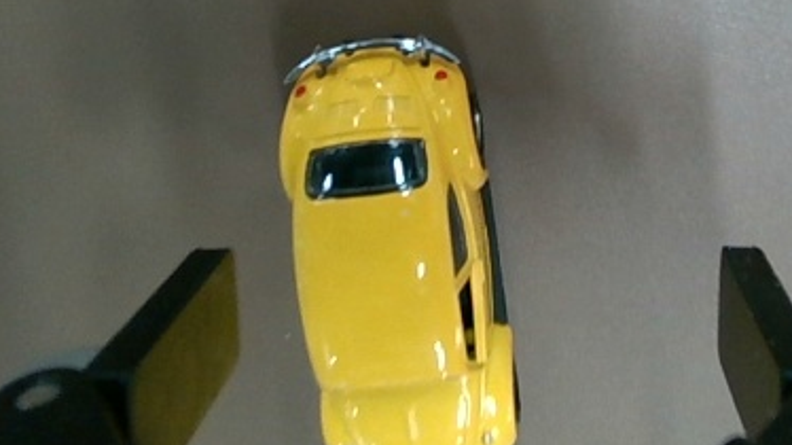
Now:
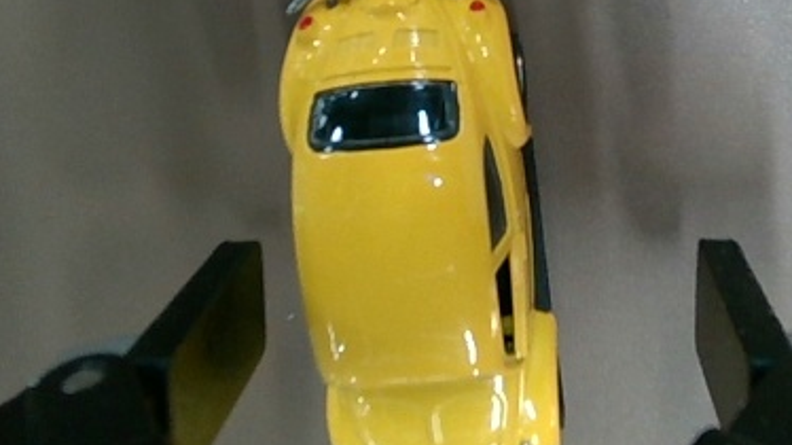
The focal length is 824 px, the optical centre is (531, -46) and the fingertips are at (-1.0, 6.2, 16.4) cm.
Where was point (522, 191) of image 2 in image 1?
[480, 224]
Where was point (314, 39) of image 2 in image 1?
[308, 104]
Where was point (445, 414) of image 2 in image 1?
[420, 411]
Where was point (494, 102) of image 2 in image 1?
[456, 153]
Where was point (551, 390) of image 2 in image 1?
[508, 389]
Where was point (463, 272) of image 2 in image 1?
[432, 295]
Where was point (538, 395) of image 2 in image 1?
[497, 392]
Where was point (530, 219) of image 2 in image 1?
[488, 246]
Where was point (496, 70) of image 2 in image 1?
[457, 127]
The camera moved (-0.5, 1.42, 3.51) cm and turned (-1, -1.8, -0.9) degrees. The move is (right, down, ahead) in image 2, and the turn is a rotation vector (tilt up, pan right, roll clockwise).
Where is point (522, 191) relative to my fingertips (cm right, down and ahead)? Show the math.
Same point in image 1: (480, 224)
Lens distortion: small
Without the rotation = (480, 224) rotated by (1, 1.8, 0.9) degrees = (502, 207)
Shift in x = 502 - 522 = -20 px
Pixels from centre = 502 - 531 = -29 px
Depth = (focal length * move right - pixels from centre * move ahead) / shift = (824 * (-0.5) - (-29) * 3.51) / (-20) = (-412 - (-101.79)) / (-20) = -310.21 / (-20) = 15.5 cm
Right of the camera = (x - centre x) * depth / focal length = (522 - 531) * 15.5 / 824 = -0.2 cm
Down from the camera = (y - centre y) * depth / focal length = (191 - (-46)) * 15.5 / 824 = 4.5 cm
From the fingertips = (right, down, depth) - fingertips = (-0.2, 4.5, 15.5) - (-1.0, 6.2, 16.4) = (0.8, -1.7, -0.9) cm
Is that point where the fingertips would close? maybe
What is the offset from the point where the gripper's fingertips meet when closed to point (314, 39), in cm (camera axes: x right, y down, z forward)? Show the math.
Same point in image 1: (308, 104)
Lens distortion: small
Without the rotation = (308, 104) rotated by (1, 1.8, 0.9) degrees = (334, 85)
Shift in y = 85 - 39 = 46 px
Pixels from centre = 85 - (-46) = 131 px
Depth = (focal length * move down - pixels from centre * move ahead) / shift = (824 * 1.42 - 131 * 3.51) / 46 = (1170.08 - 459.81) / 46 = 710.27 / 46 = 15.4 cm
Right of the camera = (x - centre x) * depth / focal length = (314 - 531) * 15.4 / 824 = -4.1 cm
Down from the camera = (y - centre y) * depth / focal length = (39 - (-46)) * 15.4 / 824 = 1.6 cm
From the fingertips = (right, down, depth) - fingertips = (-4.1, 1.6, 15.4) - (-1.0, 6.2, 16.4) = (-3.1, -4.6, -1.0) cm
Is that point where the fingertips would close? no
